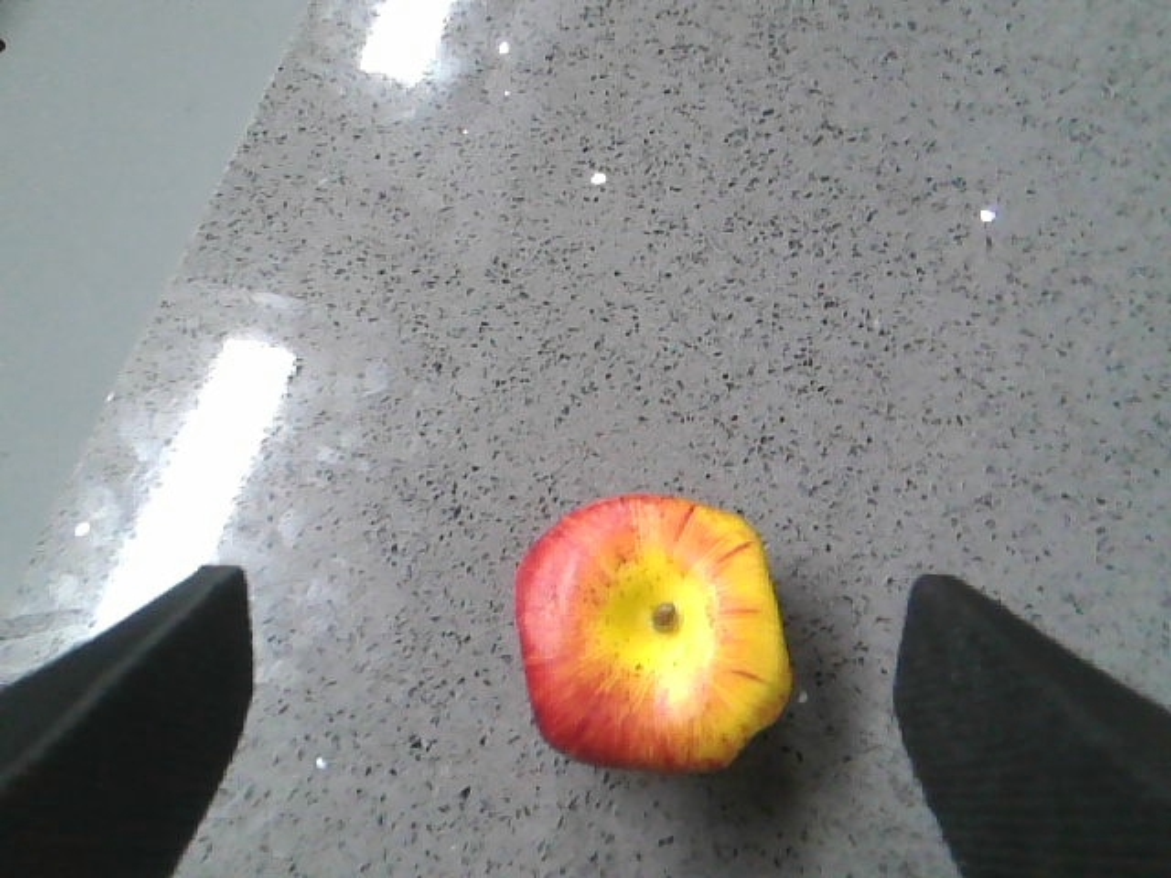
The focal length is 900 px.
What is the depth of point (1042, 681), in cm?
8.6
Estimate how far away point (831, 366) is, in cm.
29.5
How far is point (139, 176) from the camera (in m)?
1.327
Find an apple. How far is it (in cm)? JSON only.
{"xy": [648, 617], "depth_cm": 20.7}
